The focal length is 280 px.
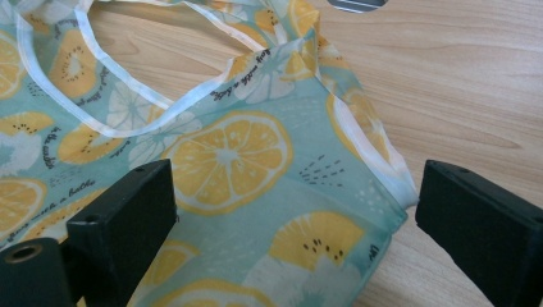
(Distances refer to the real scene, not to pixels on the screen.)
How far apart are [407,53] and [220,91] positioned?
4.75 inches

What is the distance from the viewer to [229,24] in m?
0.204

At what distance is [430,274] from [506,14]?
0.575ft

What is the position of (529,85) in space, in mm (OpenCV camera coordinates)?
(148, -39, 159)

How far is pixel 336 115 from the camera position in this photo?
0.109 metres

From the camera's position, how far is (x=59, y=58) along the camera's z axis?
0.203m

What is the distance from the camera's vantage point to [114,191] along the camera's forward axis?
0.072m

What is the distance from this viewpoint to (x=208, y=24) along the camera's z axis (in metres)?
0.206

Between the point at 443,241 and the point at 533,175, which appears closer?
the point at 443,241

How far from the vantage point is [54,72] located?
7.86 inches

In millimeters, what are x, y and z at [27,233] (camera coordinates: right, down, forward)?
(-115, 38, 131)

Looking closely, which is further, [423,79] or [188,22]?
[188,22]

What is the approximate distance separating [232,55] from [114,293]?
0.163m

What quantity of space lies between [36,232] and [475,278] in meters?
0.173

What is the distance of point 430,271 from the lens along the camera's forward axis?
4.99 inches

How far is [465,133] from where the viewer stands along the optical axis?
5.96 inches

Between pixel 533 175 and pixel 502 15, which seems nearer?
pixel 533 175
